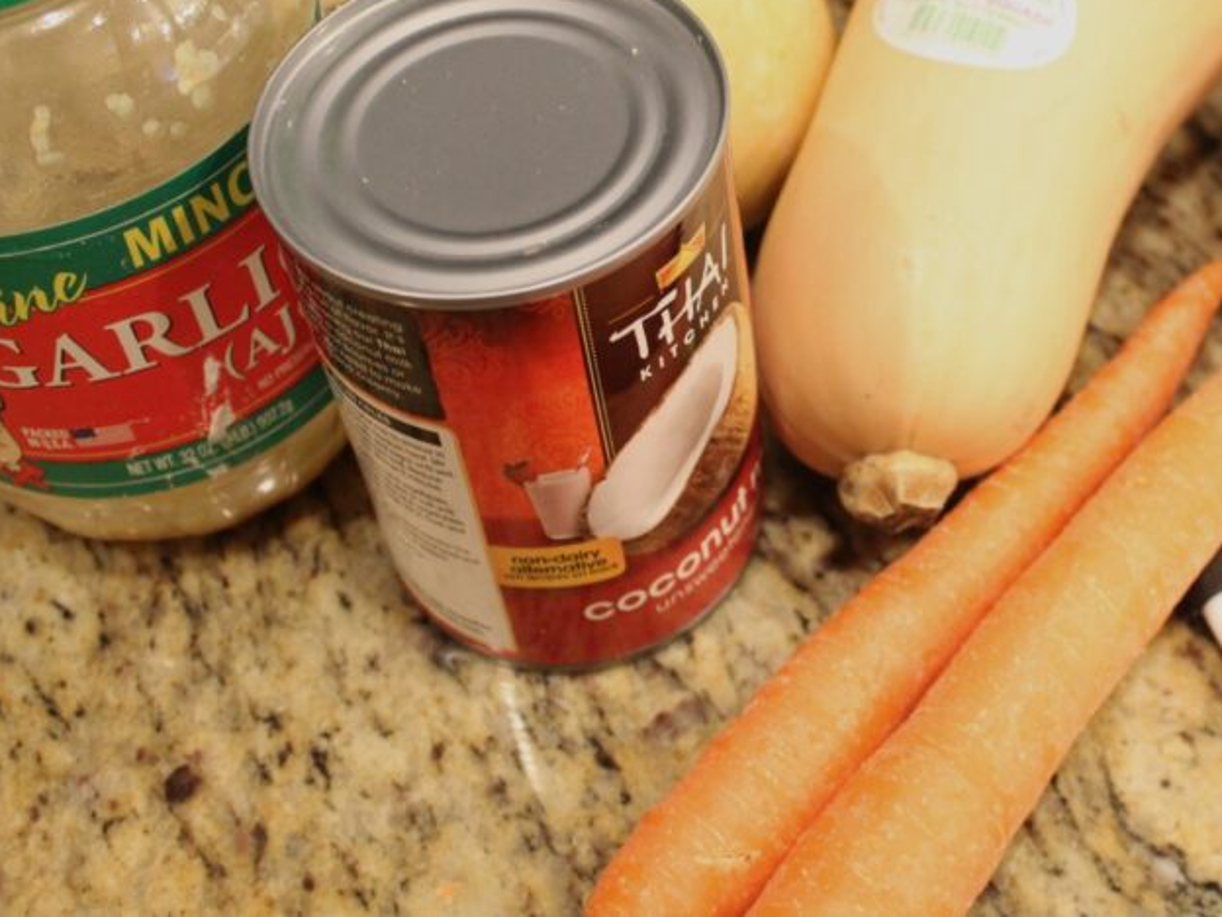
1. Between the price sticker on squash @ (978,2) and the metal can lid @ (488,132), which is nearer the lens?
Pretty sure it's the metal can lid.
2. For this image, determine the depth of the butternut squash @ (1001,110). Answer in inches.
It's about 19.9in away.
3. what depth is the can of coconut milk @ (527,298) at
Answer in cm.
About 40.7cm.
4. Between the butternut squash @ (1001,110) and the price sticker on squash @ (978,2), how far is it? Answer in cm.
Approximately 2.4cm.
